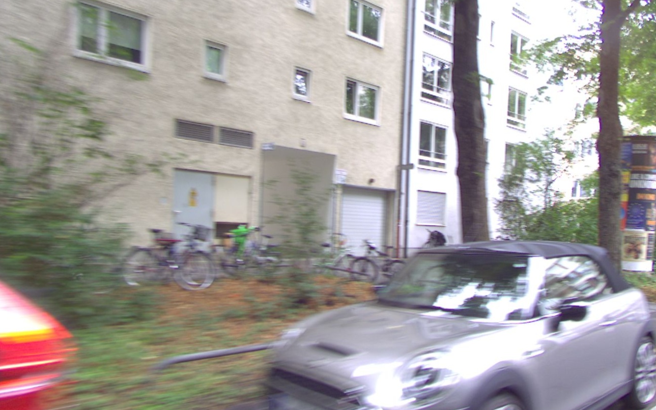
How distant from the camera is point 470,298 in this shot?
15.7 feet

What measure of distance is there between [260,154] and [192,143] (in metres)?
4.91

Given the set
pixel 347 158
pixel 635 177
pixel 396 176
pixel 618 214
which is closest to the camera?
pixel 618 214

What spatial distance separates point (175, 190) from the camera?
13.9 metres

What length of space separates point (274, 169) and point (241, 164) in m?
5.39

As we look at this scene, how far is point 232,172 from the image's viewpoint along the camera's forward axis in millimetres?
14949

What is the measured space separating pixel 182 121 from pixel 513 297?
36.4 feet

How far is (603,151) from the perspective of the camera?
41.0ft

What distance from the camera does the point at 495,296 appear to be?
4652 millimetres

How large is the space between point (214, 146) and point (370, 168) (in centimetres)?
621

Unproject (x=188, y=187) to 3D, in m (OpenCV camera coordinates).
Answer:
(-3.87, -0.44, 14.12)

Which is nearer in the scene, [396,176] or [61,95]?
[61,95]

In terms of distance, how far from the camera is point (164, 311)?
6.92 m

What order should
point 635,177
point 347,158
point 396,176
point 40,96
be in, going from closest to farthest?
point 40,96
point 635,177
point 347,158
point 396,176

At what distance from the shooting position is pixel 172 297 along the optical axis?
790 cm

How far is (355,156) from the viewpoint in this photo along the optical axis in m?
18.1

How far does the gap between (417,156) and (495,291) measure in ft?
52.1

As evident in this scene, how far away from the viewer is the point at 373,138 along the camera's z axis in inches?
733

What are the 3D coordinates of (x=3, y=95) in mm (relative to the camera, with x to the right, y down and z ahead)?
(-4044, -1305, 6504)

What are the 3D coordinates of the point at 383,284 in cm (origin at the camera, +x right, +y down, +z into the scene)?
(49, 67, 436)

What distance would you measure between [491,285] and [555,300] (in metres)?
0.68

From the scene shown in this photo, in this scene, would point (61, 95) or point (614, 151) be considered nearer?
point (61, 95)
